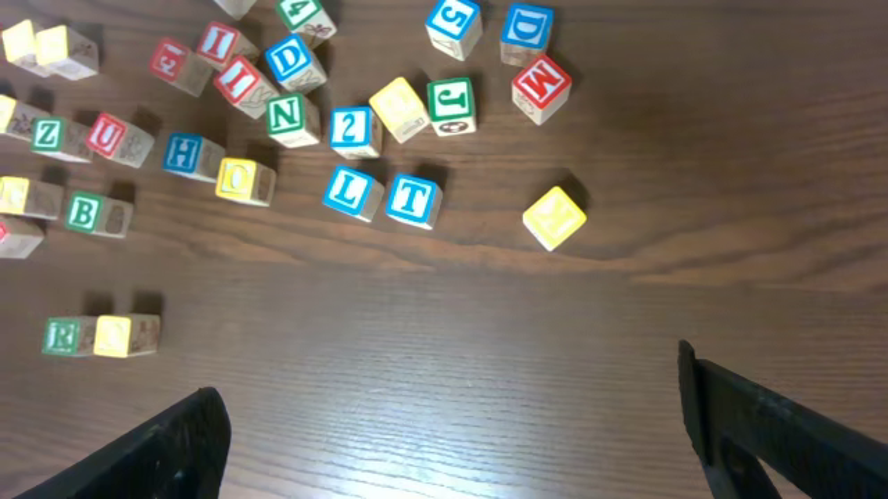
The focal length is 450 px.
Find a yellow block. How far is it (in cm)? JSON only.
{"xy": [552, 216], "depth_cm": 29.2}
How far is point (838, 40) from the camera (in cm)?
30.0
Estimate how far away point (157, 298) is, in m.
0.370
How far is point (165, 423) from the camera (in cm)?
7.8
